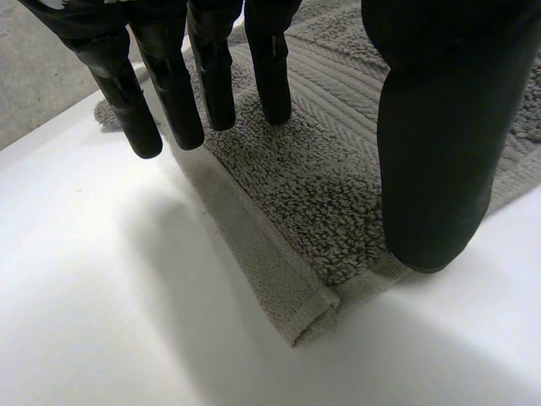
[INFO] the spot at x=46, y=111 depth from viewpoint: 53.5 cm
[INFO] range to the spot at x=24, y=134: 52.6 cm
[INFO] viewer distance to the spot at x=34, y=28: 49.6 cm
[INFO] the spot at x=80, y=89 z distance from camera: 55.5 cm
